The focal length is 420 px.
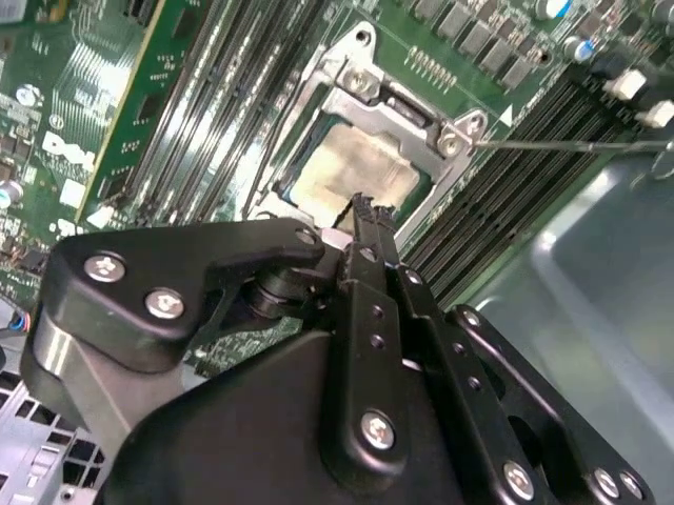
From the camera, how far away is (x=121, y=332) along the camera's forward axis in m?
0.06

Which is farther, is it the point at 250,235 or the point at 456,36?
the point at 456,36

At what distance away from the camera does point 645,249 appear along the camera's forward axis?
0.15 metres

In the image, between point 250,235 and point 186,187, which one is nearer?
point 250,235

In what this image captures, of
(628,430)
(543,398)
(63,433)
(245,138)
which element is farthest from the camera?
(63,433)

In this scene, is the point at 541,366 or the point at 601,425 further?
the point at 541,366

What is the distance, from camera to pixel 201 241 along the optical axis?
89mm

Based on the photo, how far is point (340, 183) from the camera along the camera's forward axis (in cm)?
17.1

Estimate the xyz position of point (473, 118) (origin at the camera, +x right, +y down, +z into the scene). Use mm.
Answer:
(55, -53, 166)

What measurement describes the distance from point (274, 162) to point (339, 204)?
3.2 cm

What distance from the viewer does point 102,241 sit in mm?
74

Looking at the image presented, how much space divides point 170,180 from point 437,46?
116 millimetres

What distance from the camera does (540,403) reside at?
0.313 ft

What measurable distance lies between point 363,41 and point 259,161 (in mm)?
60

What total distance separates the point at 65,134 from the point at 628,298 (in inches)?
8.71

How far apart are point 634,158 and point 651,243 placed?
42 mm

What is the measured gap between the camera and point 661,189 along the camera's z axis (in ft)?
0.53

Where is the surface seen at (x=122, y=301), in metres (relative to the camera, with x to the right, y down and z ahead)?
(-0.033, 0.008, 0.065)

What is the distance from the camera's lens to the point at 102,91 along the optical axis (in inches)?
6.03

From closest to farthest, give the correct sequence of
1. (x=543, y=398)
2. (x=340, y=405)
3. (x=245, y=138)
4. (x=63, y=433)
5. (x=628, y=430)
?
(x=340, y=405) → (x=543, y=398) → (x=628, y=430) → (x=245, y=138) → (x=63, y=433)

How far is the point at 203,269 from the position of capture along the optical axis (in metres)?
0.08

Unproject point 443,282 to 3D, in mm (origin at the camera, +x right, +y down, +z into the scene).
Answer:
(54, 16, 209)

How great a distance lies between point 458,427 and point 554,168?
0.472 feet
